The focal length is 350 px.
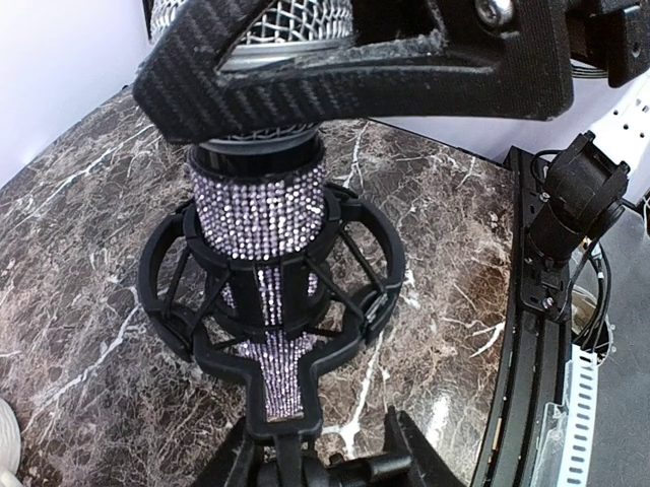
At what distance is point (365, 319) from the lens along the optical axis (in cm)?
11.2

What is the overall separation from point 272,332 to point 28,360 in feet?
1.00

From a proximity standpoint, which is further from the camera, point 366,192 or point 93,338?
point 366,192

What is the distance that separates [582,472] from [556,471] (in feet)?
0.12

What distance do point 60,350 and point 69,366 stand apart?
2.1 centimetres

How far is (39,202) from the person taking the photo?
37.2 centimetres

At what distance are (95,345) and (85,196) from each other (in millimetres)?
214

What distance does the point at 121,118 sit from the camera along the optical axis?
492mm

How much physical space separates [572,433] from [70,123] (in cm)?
84.5

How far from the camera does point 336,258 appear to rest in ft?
1.13

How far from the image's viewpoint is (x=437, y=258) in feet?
1.15

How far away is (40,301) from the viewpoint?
28.6cm

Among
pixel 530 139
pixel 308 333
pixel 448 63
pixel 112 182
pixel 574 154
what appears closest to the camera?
pixel 448 63

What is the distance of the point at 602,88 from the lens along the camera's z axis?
36.7cm

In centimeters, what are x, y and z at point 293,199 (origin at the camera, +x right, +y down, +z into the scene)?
(-0.6, -1.2, 9.3)

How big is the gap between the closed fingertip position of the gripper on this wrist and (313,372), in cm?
1.8

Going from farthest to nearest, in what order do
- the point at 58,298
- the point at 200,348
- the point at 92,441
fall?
the point at 58,298 > the point at 92,441 > the point at 200,348

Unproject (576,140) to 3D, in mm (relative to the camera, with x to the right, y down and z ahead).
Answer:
(253, -102, 263)

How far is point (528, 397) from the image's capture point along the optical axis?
0.26 meters

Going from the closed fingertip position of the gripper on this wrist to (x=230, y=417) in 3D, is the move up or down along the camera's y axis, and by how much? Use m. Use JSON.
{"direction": "down", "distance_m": 0.081}

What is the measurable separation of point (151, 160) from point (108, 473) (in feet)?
1.23

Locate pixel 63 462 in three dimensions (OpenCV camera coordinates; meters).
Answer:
(-0.212, 0.182, 0.198)

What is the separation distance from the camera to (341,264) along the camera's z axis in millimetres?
341

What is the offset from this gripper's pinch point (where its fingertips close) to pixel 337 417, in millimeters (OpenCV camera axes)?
(14, 81, 158)

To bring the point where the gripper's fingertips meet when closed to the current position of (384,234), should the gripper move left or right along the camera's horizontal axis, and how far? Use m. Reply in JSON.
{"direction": "right", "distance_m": 0.024}

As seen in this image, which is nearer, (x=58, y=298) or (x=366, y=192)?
(x=58, y=298)
